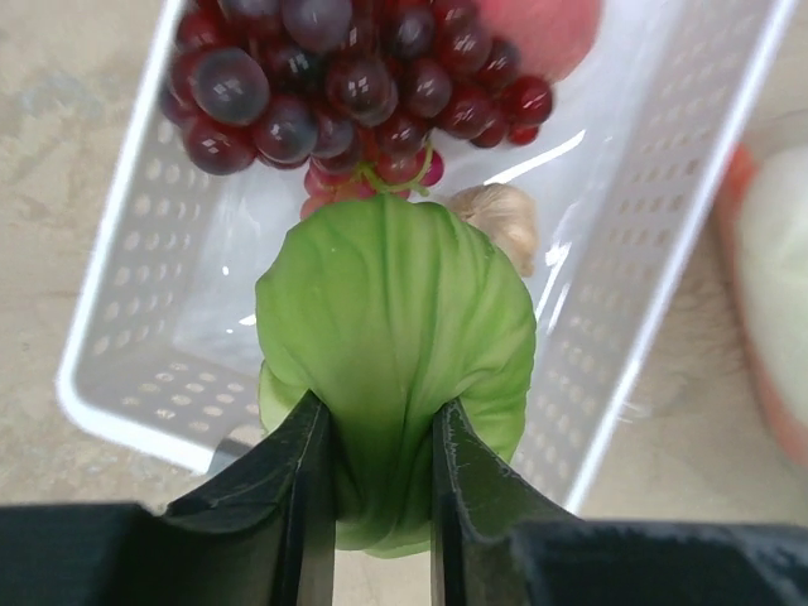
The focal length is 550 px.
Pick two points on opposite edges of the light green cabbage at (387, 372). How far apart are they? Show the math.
Physical size ~ 7.1 cm
Edge pixels: (260, 378), (532, 367)
Apparent size = sqrt((532 - 260)**2 + (378 - 367)**2) = 272 px
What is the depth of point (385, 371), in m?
0.123
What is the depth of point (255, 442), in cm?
23.0
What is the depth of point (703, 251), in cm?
29.1
